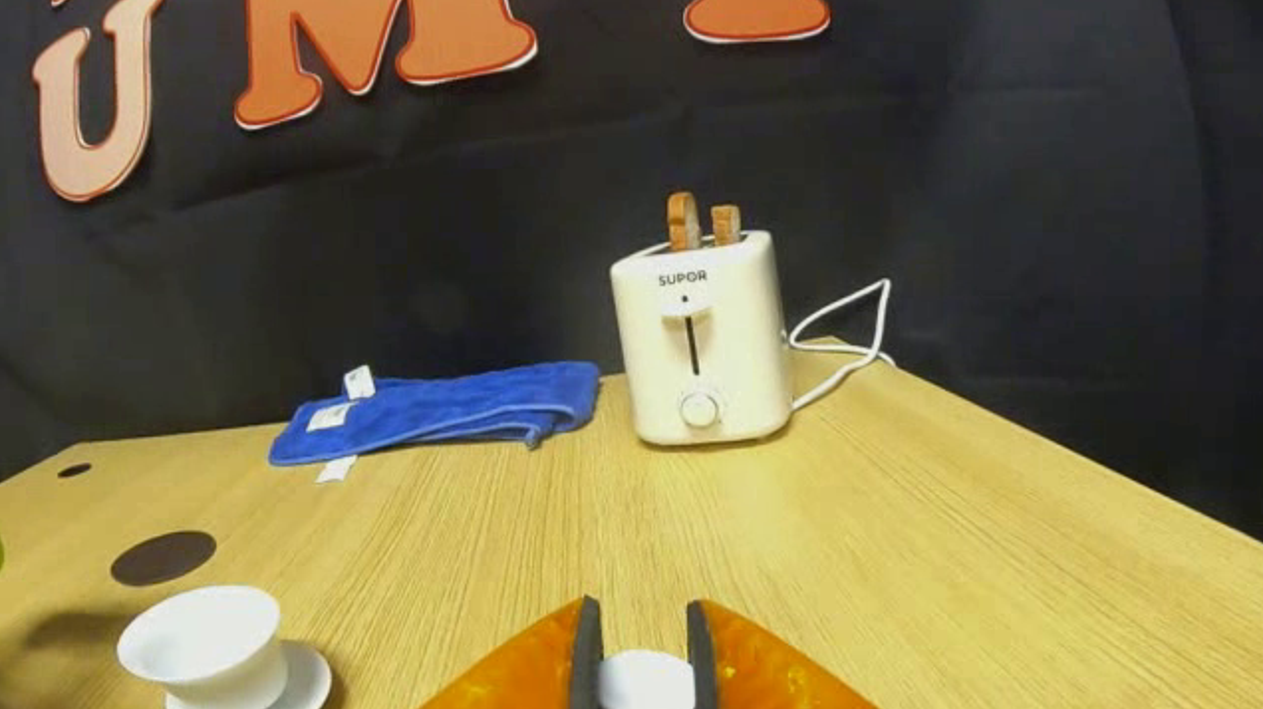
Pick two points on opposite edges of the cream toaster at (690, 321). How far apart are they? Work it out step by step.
True size ≈ 13.5 cm
Endpoints: (617, 331), (781, 309)
Size in the image = √((781 - 617)² + (331 - 309)²) = 165 px
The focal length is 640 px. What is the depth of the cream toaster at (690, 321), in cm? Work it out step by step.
Distance from the camera = focal length · true size / size in the image = 640 · 13.5 / 165 = 52.4 cm
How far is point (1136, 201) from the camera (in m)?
0.590
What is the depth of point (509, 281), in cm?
76.8
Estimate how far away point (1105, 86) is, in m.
0.577
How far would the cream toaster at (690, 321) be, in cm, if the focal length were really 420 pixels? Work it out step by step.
Distance from the camera = focal length · true size / size in the image = 420 · 13.5 / 165 = 34.4 cm
